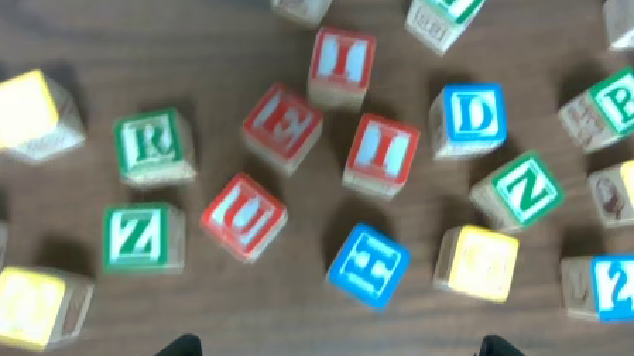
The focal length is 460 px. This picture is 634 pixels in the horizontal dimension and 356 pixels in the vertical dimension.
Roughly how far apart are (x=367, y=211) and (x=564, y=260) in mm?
110

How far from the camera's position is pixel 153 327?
9.25 inches

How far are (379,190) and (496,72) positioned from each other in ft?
0.337

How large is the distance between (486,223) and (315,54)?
12.9 cm

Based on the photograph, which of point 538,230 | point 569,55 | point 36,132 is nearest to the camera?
point 36,132

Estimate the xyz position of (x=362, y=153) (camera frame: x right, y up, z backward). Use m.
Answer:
(0.022, 0.012, -0.224)

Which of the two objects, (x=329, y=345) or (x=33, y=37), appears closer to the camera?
(x=329, y=345)

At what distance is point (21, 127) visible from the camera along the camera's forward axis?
0.224 m

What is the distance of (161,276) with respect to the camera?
0.240 meters

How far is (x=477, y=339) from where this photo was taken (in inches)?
9.30

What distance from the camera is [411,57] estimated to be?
0.880 ft

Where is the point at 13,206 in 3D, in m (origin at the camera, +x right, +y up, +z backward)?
(-0.159, -0.015, -0.246)

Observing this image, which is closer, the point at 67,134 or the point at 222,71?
the point at 67,134

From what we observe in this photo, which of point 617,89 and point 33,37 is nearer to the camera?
point 617,89

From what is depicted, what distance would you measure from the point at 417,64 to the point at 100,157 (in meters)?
0.184

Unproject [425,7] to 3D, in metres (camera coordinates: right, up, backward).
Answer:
(0.059, 0.091, -0.248)

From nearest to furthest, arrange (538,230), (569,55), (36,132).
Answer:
(36,132) < (538,230) < (569,55)

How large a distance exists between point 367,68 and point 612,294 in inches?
6.42

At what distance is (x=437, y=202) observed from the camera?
0.251 meters

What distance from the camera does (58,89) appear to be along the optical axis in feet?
0.791

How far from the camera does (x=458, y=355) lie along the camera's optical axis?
0.769 ft

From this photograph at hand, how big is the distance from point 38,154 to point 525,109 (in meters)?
0.269

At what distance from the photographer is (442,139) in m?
0.236
